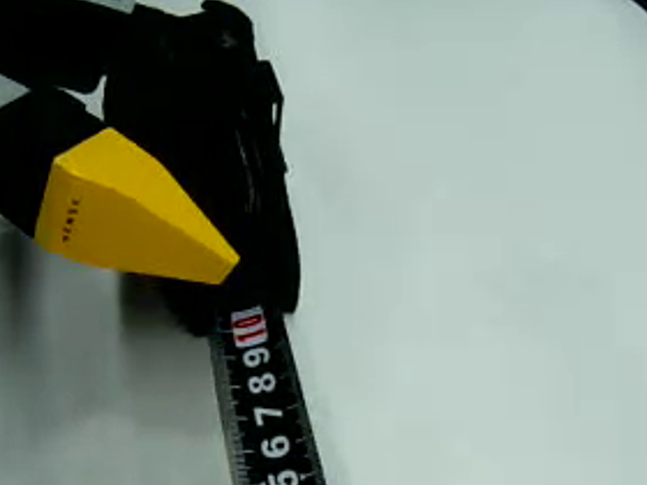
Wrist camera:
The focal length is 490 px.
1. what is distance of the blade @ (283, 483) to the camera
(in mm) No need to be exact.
Approx. 109mm.
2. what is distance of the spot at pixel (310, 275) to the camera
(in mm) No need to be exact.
Approx. 169mm.
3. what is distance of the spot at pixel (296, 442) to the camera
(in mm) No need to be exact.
Approx. 115mm.
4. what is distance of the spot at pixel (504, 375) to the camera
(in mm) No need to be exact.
Approx. 142mm.
